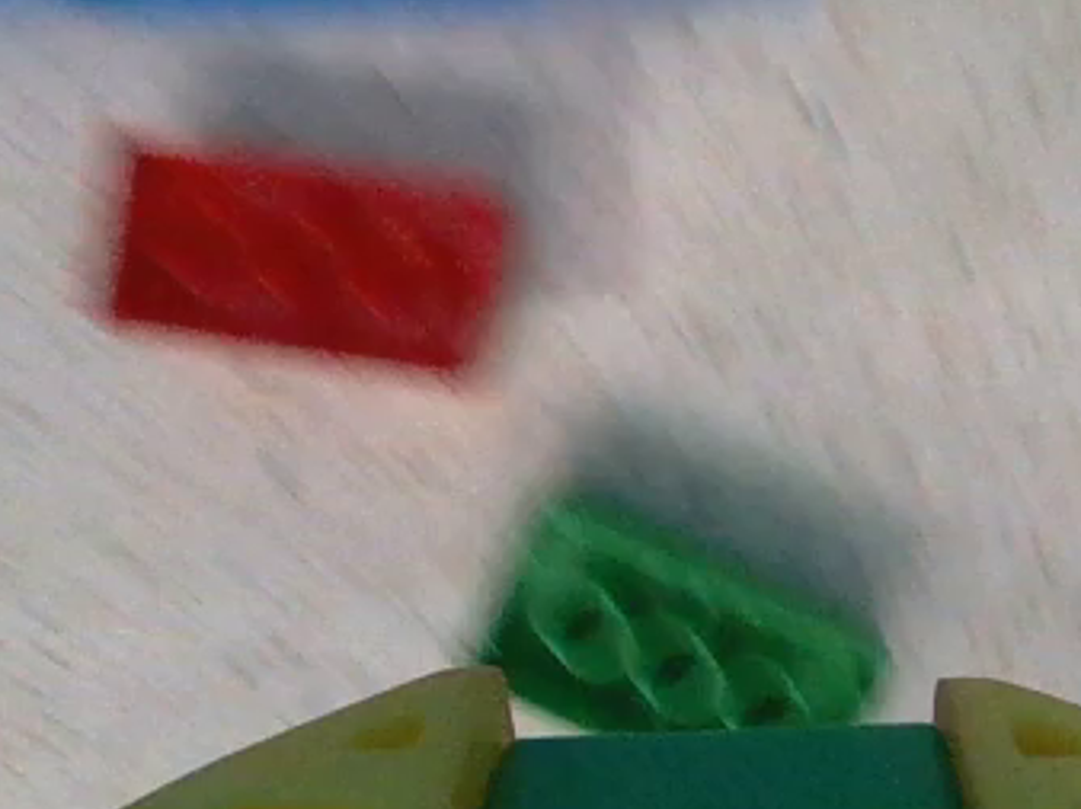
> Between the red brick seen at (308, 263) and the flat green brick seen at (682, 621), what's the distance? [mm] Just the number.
84
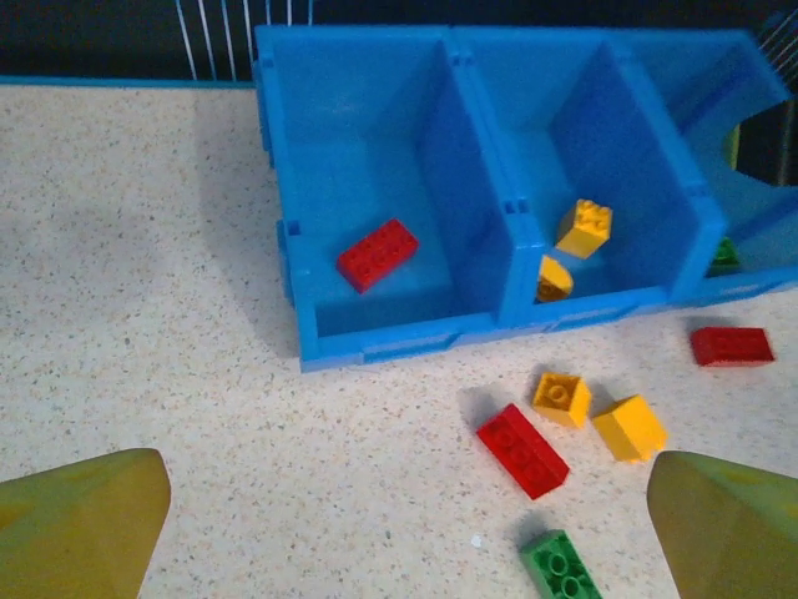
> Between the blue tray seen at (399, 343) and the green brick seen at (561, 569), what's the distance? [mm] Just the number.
188
